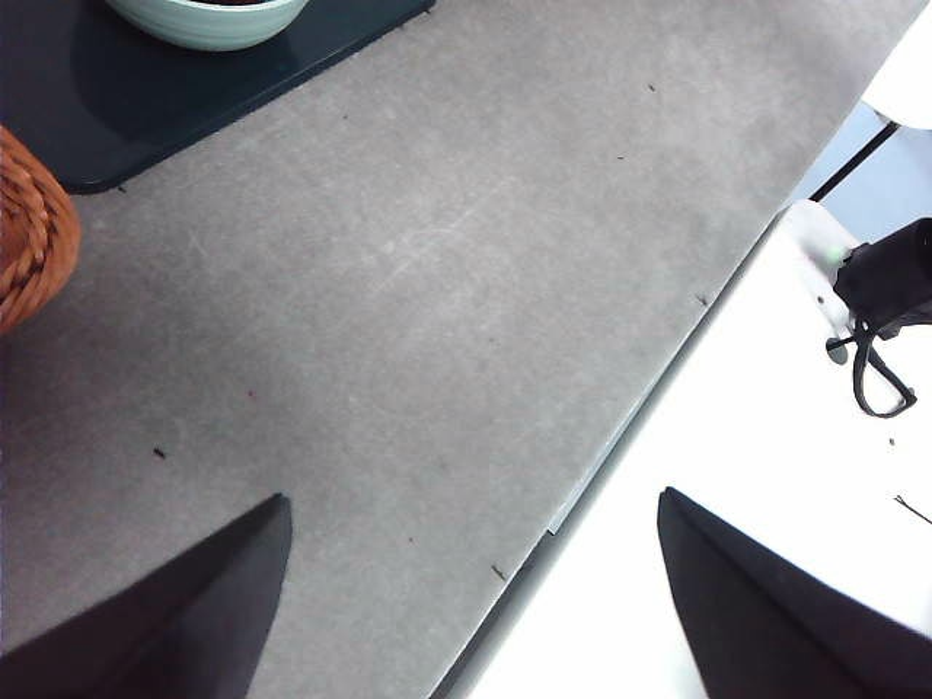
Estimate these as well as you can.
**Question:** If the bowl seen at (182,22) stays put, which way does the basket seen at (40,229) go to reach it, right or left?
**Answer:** Right.

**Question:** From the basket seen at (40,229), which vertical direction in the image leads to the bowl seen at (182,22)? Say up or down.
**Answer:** Up.

